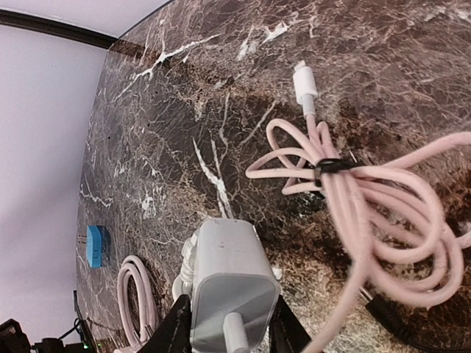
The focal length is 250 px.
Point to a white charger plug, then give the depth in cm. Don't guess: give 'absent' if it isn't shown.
[224, 276], 8 centimetres
